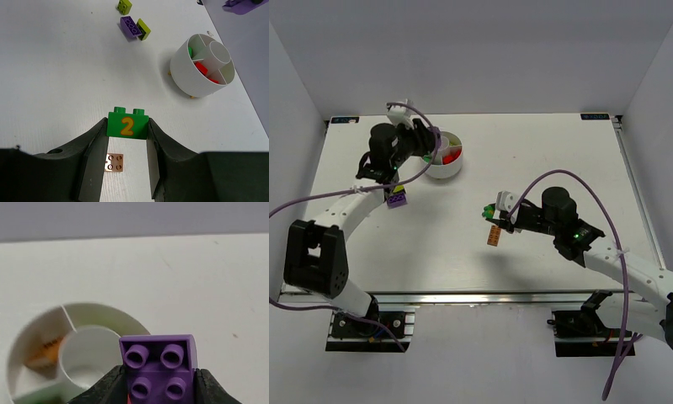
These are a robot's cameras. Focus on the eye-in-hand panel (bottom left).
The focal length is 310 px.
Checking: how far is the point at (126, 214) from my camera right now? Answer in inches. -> 19.7 inches
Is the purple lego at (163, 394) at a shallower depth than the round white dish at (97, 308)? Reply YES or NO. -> YES
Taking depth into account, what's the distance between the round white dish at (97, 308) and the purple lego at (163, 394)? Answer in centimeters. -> 20.8 centimeters
